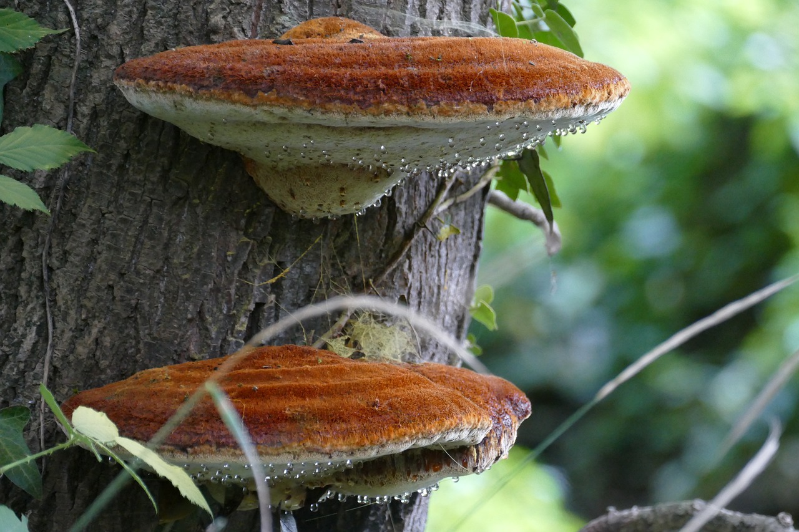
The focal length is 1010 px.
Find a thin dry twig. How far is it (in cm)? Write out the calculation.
Pixel: (738, 481)
Endpoints: (691, 531), (779, 429)
Size in the image = √((779 - 691)² + (531 - 429)²) = 135 px
Physical size ≈ 5.0 cm
Distance from the camera = focal length · physical size / size in the image = 1010 · 5.0 / 135 = 37.4 cm
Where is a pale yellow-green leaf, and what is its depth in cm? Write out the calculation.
Pixel: (165, 471)
Endpoints: (119, 437), (210, 509)
Size in the image = √((210 - 119)² + (509 - 437)²) = 116 px
Physical size ≈ 4.3 cm
Distance from the camera = focal length · physical size / size in the image = 1010 · 4.3 / 116 = 37.4 cm
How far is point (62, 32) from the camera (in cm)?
47.7
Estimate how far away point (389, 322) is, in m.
0.535
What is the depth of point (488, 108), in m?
0.382
